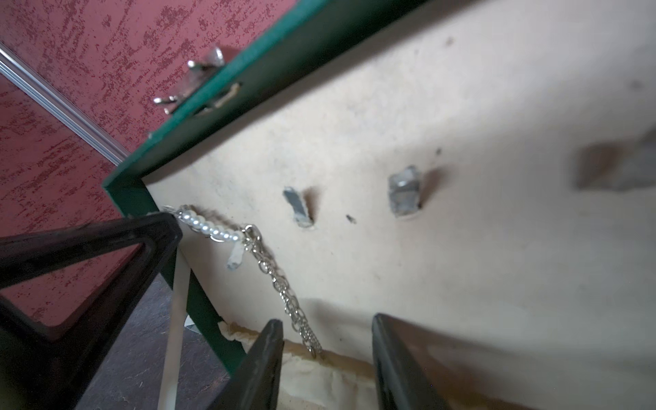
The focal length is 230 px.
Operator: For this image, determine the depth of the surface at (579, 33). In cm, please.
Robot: Its depth is about 4.2 cm.
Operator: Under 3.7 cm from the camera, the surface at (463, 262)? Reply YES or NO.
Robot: NO
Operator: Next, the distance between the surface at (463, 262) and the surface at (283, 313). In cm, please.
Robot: Estimated: 9.5 cm.
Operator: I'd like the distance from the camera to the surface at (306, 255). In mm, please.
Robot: Approximately 100 mm.
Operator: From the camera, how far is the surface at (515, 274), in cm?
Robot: Estimated at 6.2 cm.
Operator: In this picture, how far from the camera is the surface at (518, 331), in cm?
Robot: Close to 6.8 cm.
